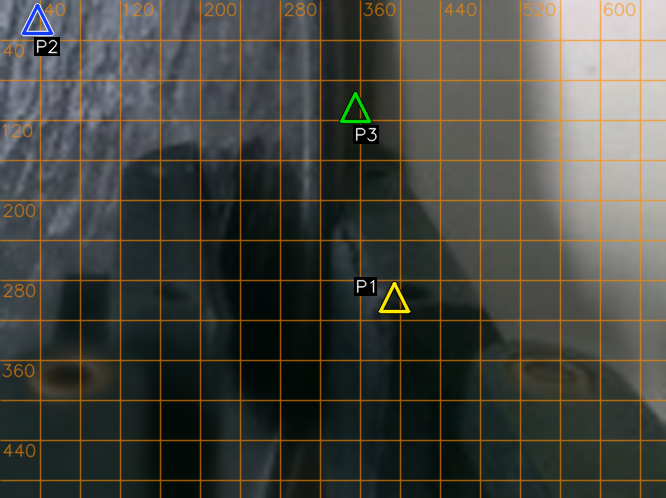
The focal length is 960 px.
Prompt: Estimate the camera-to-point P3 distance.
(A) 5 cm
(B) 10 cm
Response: B

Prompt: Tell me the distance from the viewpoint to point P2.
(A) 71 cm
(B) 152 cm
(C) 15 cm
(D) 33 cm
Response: C

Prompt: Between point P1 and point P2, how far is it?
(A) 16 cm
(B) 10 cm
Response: B

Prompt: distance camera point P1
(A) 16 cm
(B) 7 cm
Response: B

